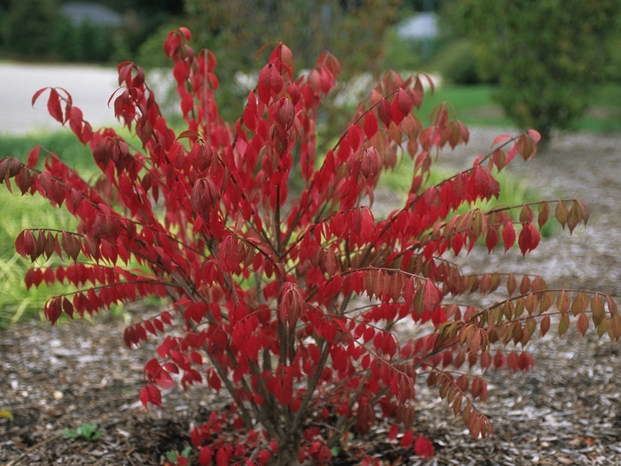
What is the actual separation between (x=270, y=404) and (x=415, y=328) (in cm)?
166

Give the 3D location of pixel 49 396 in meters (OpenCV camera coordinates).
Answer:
(-1.26, 0.79, 3.01)

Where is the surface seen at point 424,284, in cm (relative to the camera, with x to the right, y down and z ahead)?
(32, 15, 177)

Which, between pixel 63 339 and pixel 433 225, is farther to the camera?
pixel 63 339

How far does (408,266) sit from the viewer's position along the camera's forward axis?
7.15 feet

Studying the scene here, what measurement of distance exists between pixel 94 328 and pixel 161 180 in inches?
74.8

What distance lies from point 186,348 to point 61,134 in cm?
759

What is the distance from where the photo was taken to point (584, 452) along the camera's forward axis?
2.50 meters

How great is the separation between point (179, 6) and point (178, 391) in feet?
128

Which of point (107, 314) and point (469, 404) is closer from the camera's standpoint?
point (469, 404)

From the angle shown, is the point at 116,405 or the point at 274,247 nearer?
the point at 274,247

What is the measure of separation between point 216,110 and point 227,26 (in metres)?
4.47

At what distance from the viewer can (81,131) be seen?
7.13 ft

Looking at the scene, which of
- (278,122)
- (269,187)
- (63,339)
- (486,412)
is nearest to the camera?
(278,122)

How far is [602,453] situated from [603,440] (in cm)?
10

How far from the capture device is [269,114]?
71.4 inches

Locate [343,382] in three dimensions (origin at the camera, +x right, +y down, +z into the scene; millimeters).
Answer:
(132, 600, 2502)

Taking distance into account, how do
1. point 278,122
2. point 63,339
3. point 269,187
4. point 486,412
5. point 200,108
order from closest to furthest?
point 278,122
point 269,187
point 200,108
point 486,412
point 63,339

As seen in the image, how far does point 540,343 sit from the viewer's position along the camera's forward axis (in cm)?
349

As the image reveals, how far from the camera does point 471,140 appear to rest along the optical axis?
10.9 meters

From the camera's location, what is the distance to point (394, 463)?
2.57 m

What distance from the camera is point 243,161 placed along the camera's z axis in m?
2.07

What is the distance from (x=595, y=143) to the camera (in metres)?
10.2
